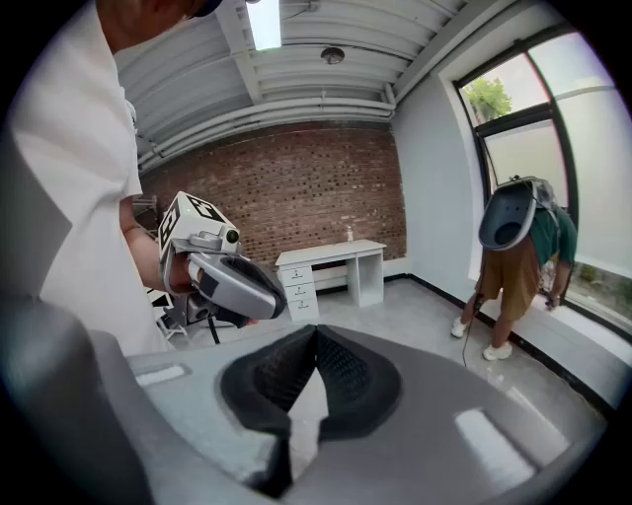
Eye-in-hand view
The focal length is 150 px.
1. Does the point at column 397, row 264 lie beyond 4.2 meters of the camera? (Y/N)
N
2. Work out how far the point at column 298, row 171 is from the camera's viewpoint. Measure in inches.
Looks like 77.5 inches.
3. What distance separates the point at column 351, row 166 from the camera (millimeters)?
1954 millimeters from the camera.
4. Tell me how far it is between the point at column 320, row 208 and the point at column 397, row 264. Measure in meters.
Straight line: 1.491 meters.
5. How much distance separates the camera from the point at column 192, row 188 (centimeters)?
Roughly 198.1 centimeters.
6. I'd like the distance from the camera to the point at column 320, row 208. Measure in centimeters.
Maybe 206.1 centimeters.
